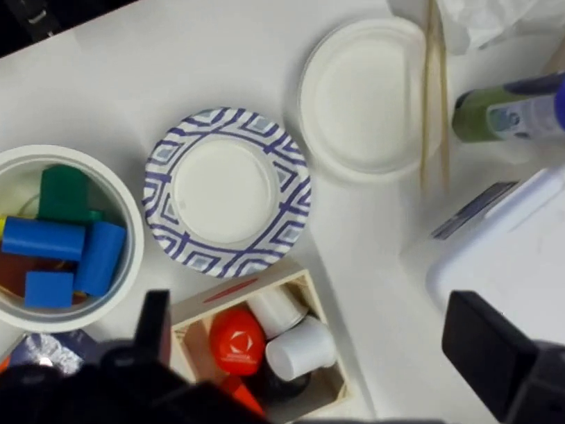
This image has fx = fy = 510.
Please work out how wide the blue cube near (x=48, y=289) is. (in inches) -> Around 1.5 in
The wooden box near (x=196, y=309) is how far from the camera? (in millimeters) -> Around 461 mm
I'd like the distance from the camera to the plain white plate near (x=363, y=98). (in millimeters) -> Around 486 mm
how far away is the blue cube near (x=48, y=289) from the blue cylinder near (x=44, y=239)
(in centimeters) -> Around 4.2 cm
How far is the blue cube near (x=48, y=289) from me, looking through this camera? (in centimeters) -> Around 42.0 cm
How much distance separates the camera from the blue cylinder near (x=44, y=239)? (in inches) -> Around 16.1 in
